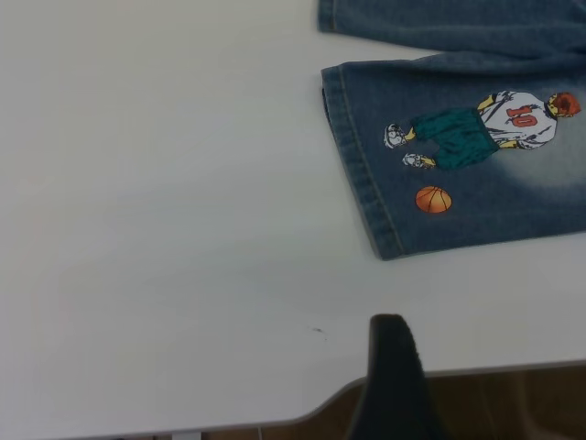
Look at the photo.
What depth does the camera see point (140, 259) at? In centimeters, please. 39.9 centimeters
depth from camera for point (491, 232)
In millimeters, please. 382 millimeters
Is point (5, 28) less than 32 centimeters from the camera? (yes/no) no
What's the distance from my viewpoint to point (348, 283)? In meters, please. 0.373 meters
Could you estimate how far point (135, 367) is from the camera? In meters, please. 0.358 meters
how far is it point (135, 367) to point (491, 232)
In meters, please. 0.250 meters
